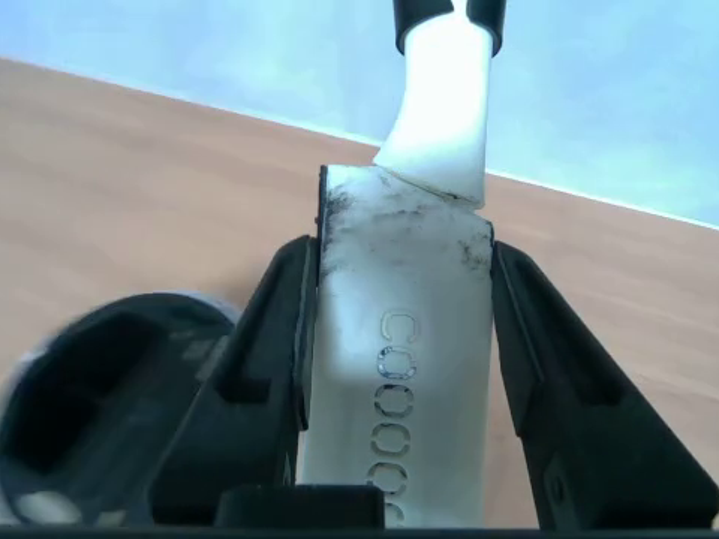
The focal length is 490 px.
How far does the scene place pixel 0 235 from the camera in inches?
26.24

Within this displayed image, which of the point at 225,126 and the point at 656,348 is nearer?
the point at 656,348

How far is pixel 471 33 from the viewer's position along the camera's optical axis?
0.141m

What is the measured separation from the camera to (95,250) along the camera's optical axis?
636 mm

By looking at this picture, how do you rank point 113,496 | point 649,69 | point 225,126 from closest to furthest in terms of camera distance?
point 113,496 < point 649,69 < point 225,126

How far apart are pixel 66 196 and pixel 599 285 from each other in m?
0.727

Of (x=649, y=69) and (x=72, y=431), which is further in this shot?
(x=649, y=69)

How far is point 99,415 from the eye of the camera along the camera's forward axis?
280mm

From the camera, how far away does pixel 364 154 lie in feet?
2.251

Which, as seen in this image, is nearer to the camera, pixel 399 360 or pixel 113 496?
pixel 399 360

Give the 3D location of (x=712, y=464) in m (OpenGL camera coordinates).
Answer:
(0.315, -0.174, -0.430)

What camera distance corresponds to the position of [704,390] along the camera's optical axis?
47.5 cm

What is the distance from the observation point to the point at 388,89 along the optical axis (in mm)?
617

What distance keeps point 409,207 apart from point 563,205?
21.75 inches

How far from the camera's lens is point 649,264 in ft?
1.893

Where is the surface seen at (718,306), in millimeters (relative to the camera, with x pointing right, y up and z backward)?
(398, -41, -535)

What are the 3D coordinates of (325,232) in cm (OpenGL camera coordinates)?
(-0.9, 1.0, -12.9)

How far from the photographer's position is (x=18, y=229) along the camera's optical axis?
0.671 metres

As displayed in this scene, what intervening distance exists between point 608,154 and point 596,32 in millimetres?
142

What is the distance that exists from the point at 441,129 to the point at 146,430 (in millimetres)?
233

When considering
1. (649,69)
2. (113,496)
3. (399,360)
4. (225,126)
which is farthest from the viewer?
(225,126)

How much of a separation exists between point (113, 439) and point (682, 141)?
58.5 cm

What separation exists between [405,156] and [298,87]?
593 mm
